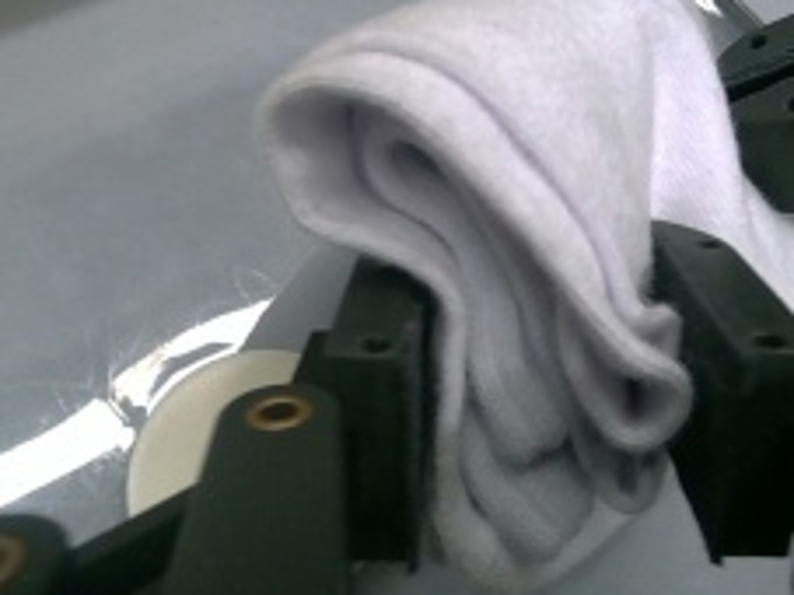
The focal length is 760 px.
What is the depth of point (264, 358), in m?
0.108
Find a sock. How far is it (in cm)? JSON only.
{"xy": [543, 180], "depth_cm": 7.6}
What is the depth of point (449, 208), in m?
0.079
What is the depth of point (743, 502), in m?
0.068
